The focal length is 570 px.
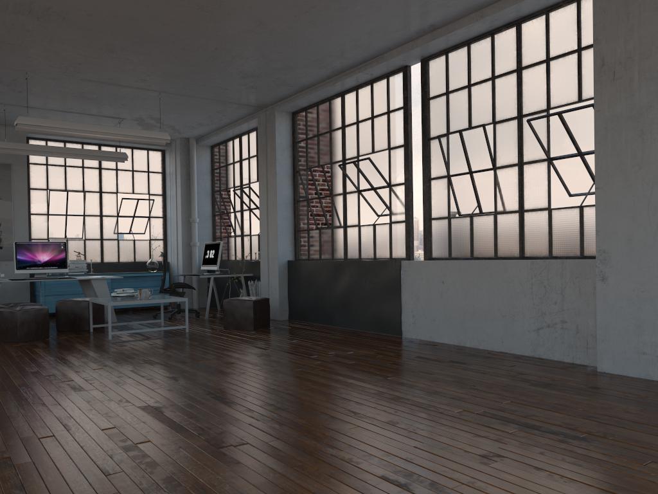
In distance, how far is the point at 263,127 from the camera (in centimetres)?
889

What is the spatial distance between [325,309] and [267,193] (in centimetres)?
216

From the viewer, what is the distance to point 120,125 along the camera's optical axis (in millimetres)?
9745

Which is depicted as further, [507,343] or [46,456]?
[507,343]

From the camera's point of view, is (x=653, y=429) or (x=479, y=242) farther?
(x=479, y=242)

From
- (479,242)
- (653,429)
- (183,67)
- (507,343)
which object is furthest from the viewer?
(183,67)

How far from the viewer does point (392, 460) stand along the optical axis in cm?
264

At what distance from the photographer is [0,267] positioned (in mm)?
9614

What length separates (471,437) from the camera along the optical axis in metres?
2.96

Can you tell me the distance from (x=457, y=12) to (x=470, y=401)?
3.75 meters

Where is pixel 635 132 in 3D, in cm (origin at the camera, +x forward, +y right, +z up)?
(425, 229, 97)

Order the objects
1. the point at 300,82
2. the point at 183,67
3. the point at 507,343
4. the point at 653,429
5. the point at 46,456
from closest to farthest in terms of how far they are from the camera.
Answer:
the point at 46,456, the point at 653,429, the point at 507,343, the point at 183,67, the point at 300,82

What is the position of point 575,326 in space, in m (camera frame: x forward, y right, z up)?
(4.88, 2.11, -0.54)

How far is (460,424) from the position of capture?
10.5ft

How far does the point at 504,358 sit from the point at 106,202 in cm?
845

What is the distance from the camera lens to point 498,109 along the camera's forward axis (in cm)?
565

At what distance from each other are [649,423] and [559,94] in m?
3.12

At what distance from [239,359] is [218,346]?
2.93 feet

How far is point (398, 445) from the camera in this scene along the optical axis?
2.86 metres

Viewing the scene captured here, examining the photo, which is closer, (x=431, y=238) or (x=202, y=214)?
(x=431, y=238)

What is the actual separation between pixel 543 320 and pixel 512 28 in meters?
2.80

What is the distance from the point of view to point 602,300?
14.7ft

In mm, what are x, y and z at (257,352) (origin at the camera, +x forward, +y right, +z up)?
(5713, -719, -901)
